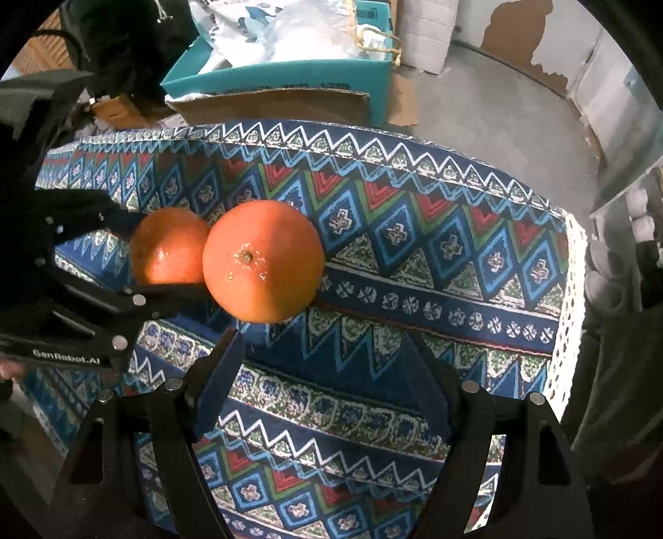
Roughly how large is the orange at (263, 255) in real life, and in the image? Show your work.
True size ≈ 6.2 cm
Endpoints: (259, 322), (267, 201)
Size in pixels = √((267 − 259)² + (322 − 201)²) = 121 px
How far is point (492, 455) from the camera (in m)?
0.102
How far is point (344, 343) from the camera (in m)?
0.152
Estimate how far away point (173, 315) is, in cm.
11.9
